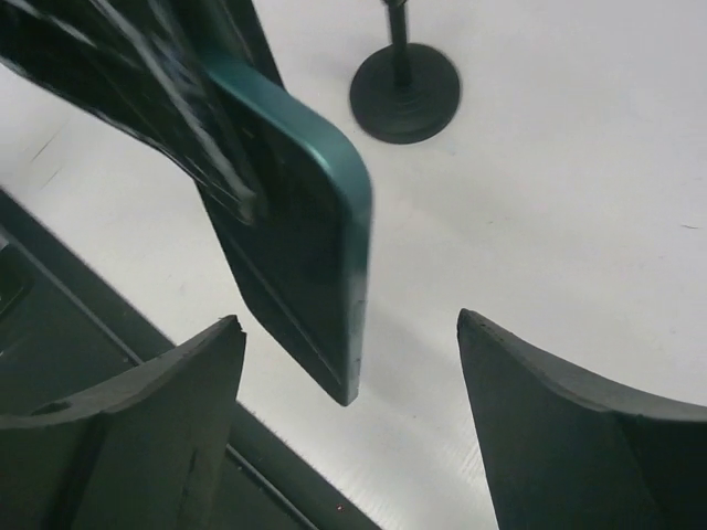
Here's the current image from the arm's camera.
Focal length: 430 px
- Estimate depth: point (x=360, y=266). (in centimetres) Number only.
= 9.7
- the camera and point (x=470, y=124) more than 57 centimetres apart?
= no
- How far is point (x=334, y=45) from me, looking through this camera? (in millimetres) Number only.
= 465
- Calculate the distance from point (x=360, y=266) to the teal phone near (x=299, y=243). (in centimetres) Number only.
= 1.6
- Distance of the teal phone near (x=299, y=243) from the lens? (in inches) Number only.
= 4.0
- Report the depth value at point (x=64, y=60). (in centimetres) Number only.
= 10.0
